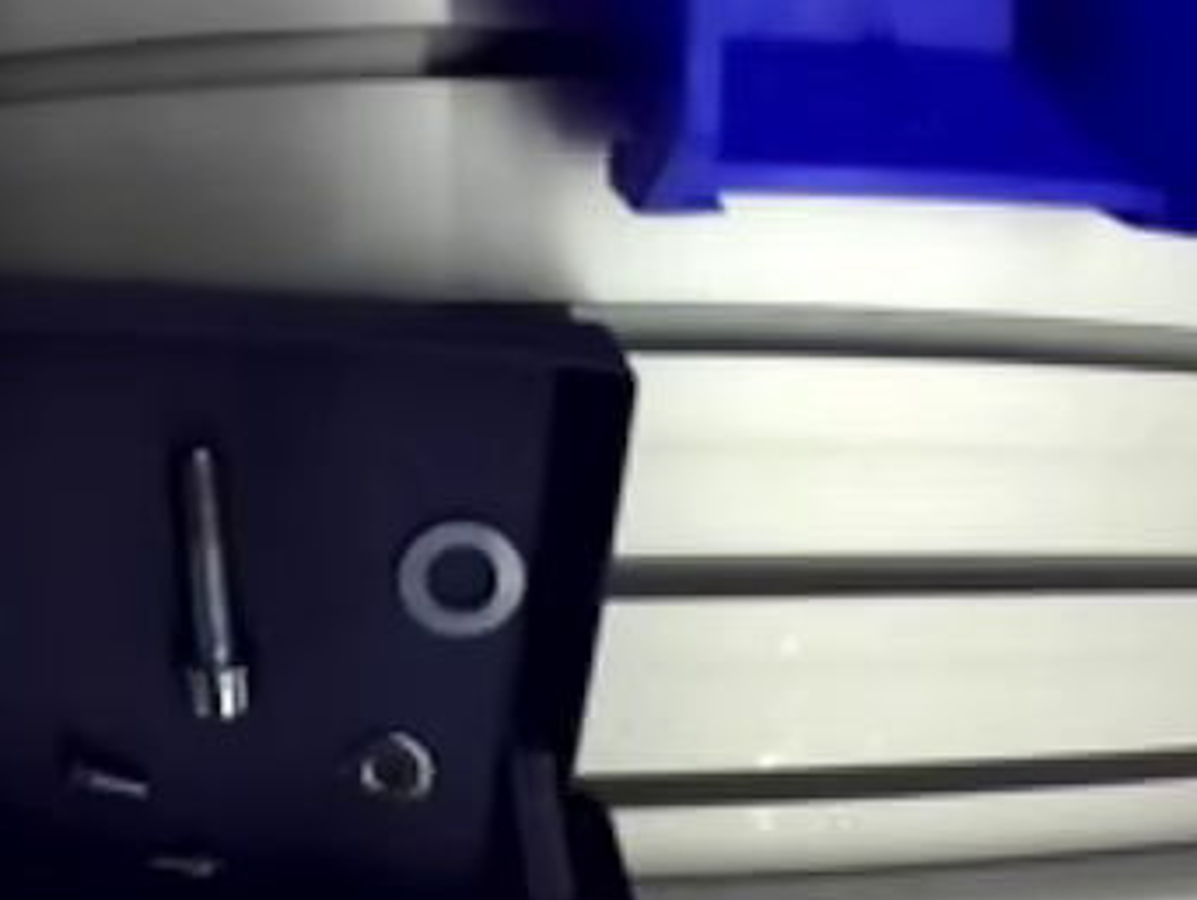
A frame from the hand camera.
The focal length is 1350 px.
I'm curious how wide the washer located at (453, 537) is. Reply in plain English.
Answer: Looks like 0.023 m.
